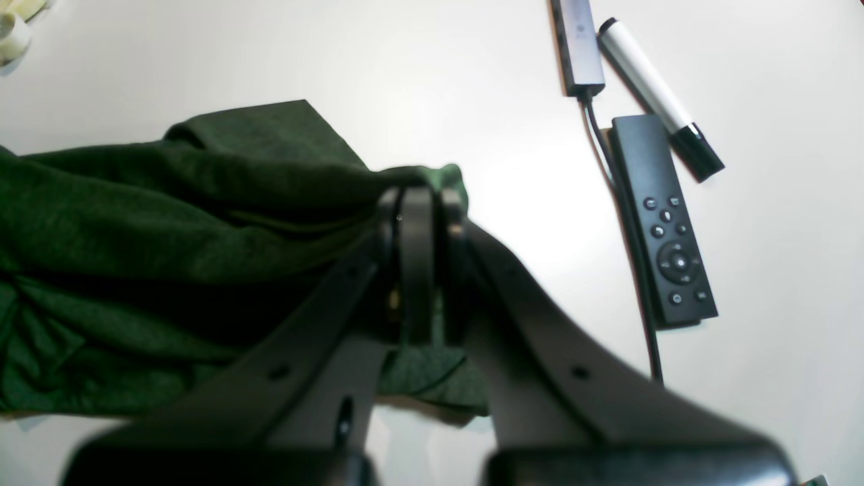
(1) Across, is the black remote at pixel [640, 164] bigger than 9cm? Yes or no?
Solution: No
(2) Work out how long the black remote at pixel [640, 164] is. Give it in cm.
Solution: 15.4cm
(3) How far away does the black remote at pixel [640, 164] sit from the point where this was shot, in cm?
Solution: 26.9cm
